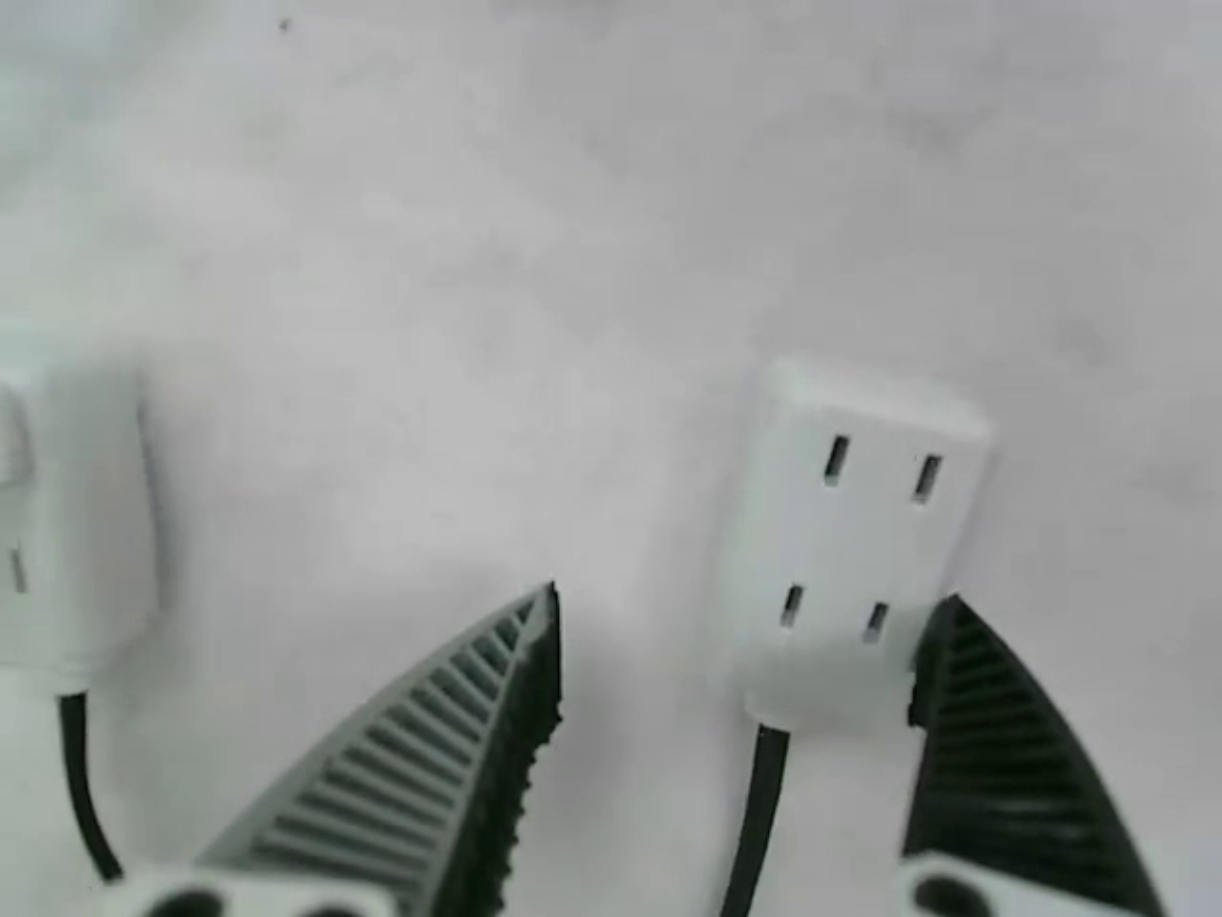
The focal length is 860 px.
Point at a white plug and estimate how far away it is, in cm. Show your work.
Location: (863, 476)
Opposite edges: (798, 727), (888, 379)
Size in the image = √((888 − 798)² + (727 − 379)²) = 359 px
Real size ≈ 5.9 cm
Depth = focal length × real size ÷ size in the image = 860 × 5.9 ÷ 359 = 14.1 cm
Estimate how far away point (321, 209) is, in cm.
13.6
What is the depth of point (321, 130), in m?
0.133
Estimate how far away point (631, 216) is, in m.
0.133
